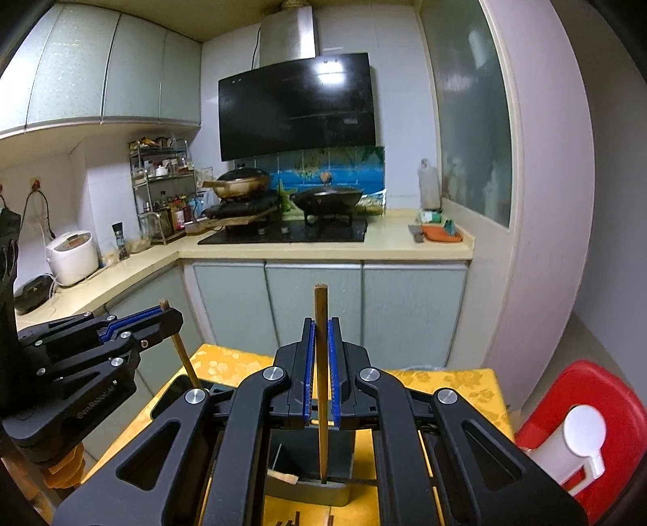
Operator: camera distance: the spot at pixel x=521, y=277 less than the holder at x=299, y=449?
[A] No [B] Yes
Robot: A
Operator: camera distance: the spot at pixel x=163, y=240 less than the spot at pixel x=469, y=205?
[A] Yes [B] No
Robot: B
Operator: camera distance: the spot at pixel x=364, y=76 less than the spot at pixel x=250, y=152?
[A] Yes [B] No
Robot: A
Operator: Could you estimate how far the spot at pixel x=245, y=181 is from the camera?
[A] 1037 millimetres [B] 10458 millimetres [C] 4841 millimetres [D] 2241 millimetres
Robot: A
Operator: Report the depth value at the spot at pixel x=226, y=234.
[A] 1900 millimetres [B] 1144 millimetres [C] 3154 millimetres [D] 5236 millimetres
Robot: B
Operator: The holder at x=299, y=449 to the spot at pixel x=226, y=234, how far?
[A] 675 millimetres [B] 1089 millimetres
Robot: B
